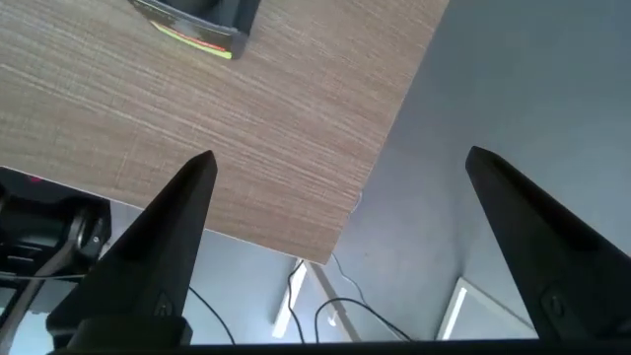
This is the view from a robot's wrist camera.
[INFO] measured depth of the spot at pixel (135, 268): 7.5 centimetres
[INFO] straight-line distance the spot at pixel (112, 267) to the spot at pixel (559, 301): 11.0 centimetres
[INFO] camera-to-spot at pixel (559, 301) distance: 8.0 centimetres
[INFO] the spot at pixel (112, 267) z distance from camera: 7.4 centimetres
